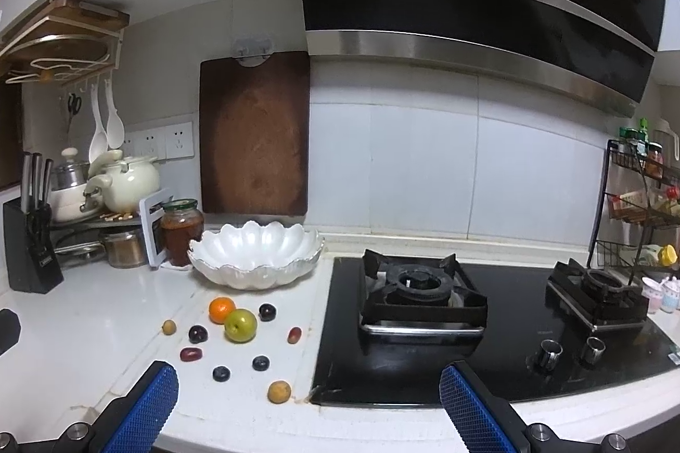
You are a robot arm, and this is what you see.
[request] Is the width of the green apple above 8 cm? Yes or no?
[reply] No
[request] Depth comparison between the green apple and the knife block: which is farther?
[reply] The knife block is farther.
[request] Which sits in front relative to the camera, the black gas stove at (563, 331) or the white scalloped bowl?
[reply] Going with the black gas stove.
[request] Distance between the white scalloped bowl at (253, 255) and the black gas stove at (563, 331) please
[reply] It comes to 67.8 cm.
